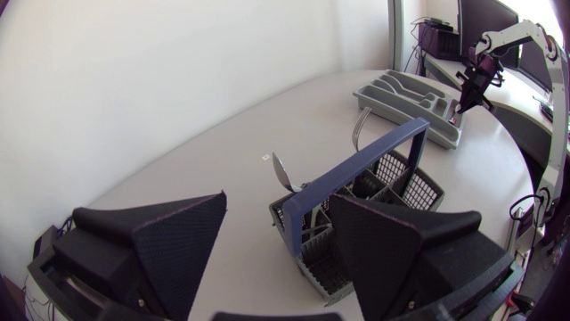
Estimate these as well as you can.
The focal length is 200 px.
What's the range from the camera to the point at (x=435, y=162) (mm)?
That's 383 millimeters.
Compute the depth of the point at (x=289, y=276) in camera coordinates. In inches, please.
Its depth is about 11.2 inches.
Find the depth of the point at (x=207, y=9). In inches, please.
It's roughly 19.4 inches from the lens.
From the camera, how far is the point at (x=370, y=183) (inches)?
Close to 11.4 inches.
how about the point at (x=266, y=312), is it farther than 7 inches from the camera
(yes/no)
yes
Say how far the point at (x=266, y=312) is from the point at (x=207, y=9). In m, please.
Around 0.755 meters, point to point.
